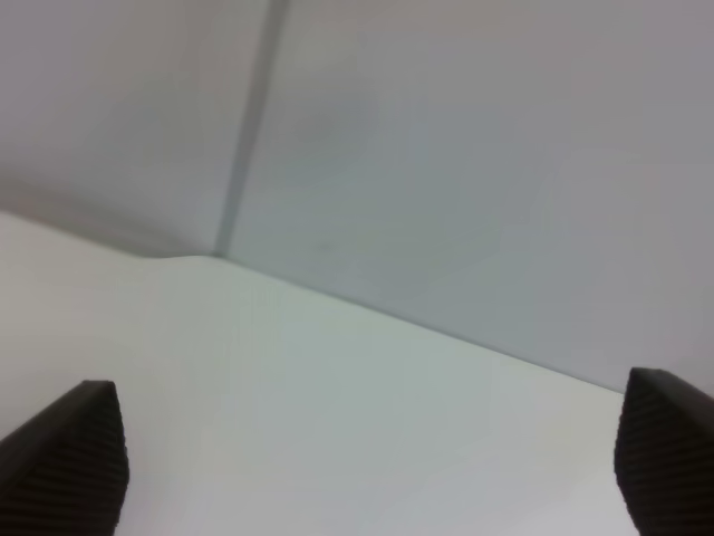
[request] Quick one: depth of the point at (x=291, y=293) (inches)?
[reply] 19.7 inches
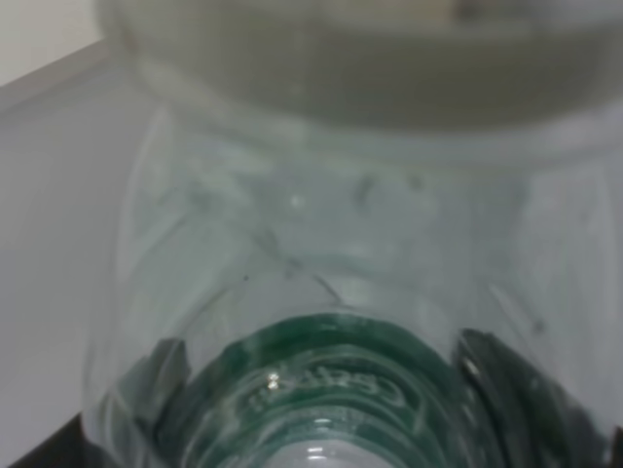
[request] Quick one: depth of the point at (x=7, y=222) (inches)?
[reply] 16.9 inches
